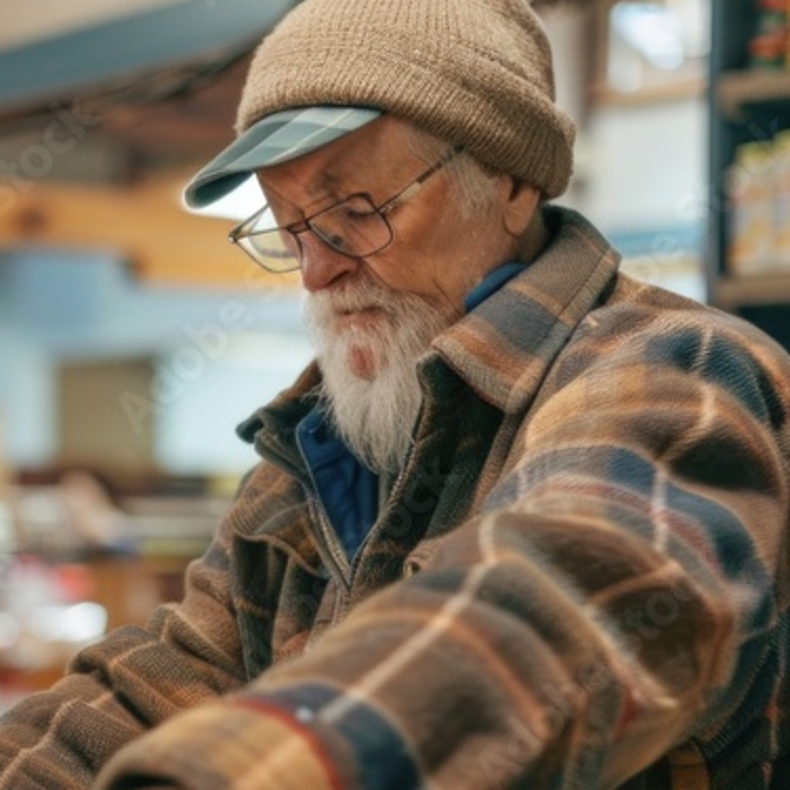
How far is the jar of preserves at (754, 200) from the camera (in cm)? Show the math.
Edges: (750, 141), (751, 274)
Actual span ≈ 22.3 cm
Apparent span = √((751 − 750)² + (274 − 141)²) = 133 px
Focal length ≈ 2010 px
Depth = focal length × actual span / apparent span = 2010 × 22.3 / 133 = 337.0 cm
